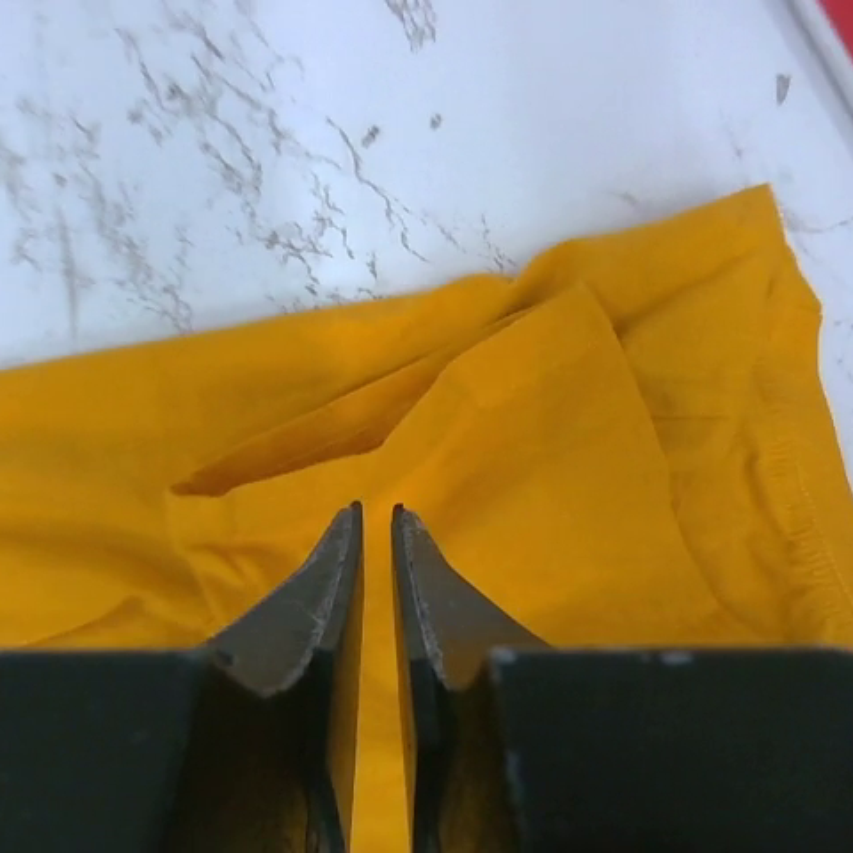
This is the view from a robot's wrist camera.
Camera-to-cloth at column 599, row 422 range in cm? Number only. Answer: 23.9
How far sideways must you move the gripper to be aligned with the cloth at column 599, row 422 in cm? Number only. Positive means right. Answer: 7.6
